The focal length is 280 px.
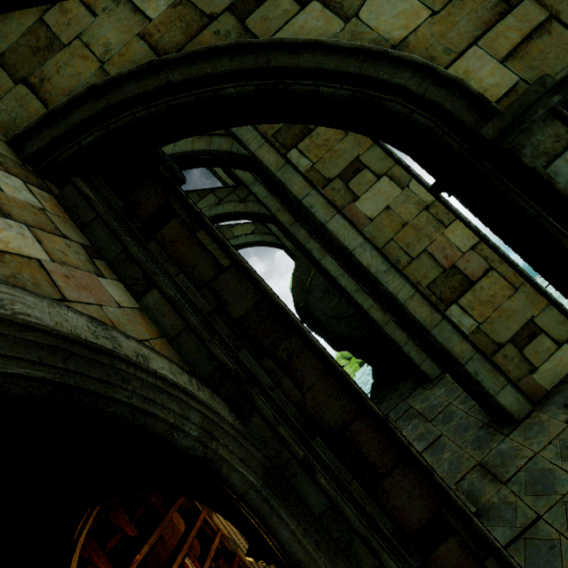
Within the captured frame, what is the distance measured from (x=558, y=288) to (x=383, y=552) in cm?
293

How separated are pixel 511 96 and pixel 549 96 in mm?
280

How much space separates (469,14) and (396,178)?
4.28m

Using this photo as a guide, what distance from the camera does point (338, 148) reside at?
23.5ft

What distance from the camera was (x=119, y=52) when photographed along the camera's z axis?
3062mm

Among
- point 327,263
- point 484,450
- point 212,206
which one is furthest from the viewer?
point 212,206

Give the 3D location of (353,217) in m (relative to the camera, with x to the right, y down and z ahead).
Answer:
(1.69, -1.61, 6.90)

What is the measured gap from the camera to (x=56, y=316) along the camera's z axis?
63.3 inches

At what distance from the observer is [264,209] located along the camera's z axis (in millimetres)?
11609

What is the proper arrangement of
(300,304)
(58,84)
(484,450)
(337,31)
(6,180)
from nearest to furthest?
(6,180) → (337,31) → (58,84) → (484,450) → (300,304)

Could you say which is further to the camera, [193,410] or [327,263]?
[327,263]

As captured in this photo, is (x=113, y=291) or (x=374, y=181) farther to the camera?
(x=374, y=181)

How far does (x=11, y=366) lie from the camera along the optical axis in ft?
4.34

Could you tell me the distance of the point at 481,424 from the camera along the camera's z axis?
6.68 m

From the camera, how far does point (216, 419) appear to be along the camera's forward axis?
87.9 inches

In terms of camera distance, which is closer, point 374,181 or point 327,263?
point 374,181

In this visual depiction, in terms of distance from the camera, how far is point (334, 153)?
7.16 metres

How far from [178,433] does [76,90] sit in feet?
11.9

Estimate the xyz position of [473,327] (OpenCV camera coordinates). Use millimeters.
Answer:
(4219, 978, 6324)

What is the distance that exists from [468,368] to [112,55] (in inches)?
310

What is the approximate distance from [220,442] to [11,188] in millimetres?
2722

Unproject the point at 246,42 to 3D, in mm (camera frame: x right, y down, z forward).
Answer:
(-378, -2427, 2850)

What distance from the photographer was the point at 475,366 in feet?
20.2
